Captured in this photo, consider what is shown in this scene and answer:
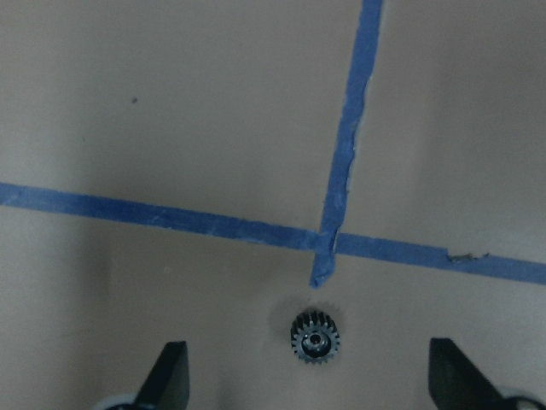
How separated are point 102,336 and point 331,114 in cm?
14.7

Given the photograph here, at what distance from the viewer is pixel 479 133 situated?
0.173 meters

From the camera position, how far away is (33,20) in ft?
0.536

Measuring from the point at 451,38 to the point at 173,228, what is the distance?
14.5 cm

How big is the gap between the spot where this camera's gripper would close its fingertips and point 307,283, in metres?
0.032

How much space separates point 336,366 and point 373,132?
0.363ft

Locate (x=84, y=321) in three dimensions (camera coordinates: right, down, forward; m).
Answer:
(-0.089, 0.054, 0.184)

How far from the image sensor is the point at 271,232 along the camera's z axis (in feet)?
0.586

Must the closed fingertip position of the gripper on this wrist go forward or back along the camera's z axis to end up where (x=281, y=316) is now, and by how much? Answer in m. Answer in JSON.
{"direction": "forward", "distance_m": 0.025}

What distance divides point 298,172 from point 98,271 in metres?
0.101

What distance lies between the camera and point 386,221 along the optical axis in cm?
17.9

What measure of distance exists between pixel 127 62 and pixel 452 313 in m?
0.184

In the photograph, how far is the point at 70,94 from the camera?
16.8 centimetres

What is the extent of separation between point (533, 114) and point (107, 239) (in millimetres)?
196

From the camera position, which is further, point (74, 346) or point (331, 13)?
point (74, 346)

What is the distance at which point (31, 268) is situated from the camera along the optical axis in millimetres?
180

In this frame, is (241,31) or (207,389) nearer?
(241,31)

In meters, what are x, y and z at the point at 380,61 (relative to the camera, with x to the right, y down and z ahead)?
(0.044, -0.062, 0.168)

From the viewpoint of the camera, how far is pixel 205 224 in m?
0.178

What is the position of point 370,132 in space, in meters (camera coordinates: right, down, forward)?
(0.042, -0.032, 0.172)

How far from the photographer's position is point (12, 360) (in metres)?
0.187

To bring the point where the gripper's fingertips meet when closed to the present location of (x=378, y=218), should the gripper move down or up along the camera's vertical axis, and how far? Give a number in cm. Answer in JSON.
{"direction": "up", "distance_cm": 5.2}

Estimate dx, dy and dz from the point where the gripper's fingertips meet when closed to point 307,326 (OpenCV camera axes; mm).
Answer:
(2, -3, 19)

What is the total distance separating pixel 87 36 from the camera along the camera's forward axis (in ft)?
0.540

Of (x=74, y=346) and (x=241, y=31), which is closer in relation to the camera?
(x=241, y=31)
